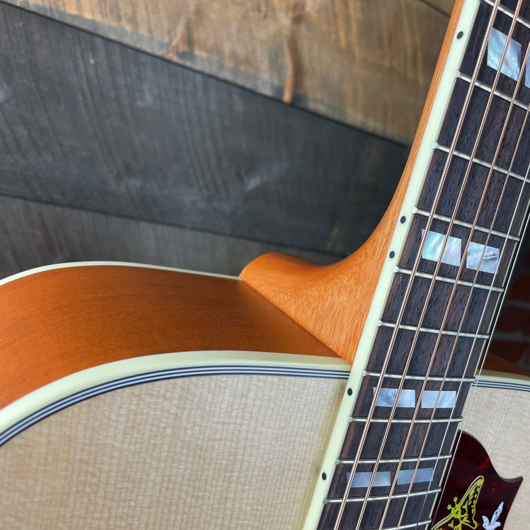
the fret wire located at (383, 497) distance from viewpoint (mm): 303
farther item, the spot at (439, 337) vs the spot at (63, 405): spot at (439, 337)
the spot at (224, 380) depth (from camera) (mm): 271
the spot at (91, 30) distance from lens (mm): 380
